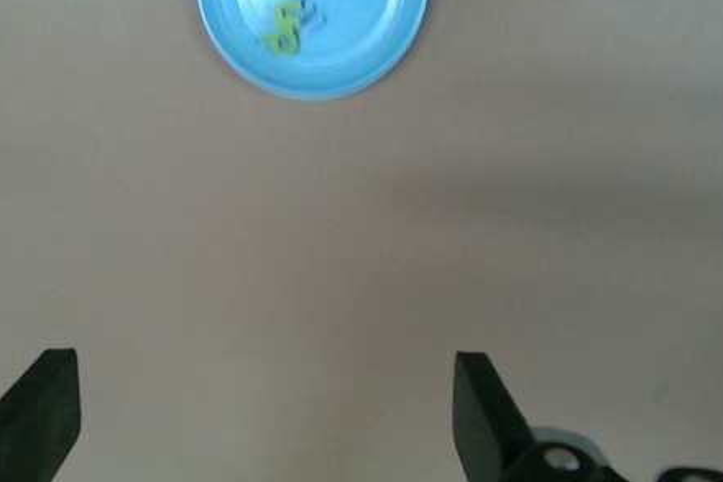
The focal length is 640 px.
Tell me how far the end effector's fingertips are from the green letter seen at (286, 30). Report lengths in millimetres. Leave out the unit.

439

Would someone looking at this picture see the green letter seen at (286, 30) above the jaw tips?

yes

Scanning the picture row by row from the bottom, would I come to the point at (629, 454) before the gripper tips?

yes

